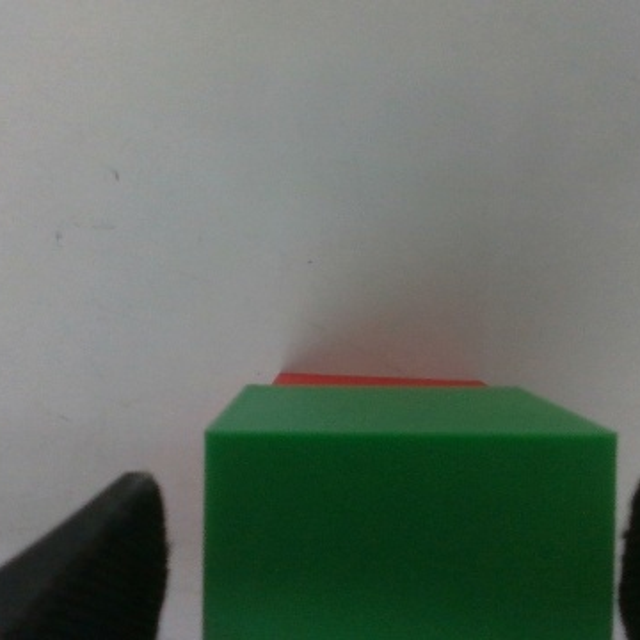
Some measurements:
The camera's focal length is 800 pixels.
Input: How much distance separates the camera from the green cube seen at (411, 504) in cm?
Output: Around 9 centimetres
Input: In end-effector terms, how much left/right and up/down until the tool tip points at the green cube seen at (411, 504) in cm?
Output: 0 centimetres right / 2 centimetres up
